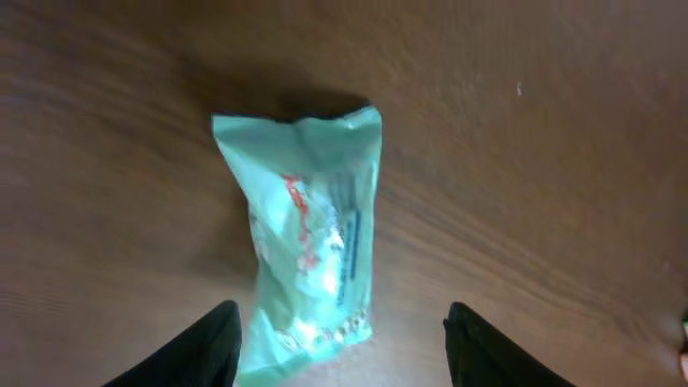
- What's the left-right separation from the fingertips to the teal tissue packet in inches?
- 0.6 inches left
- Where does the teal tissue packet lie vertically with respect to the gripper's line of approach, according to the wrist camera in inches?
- 0.9 inches up
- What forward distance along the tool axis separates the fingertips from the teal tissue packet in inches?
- 2.3 inches
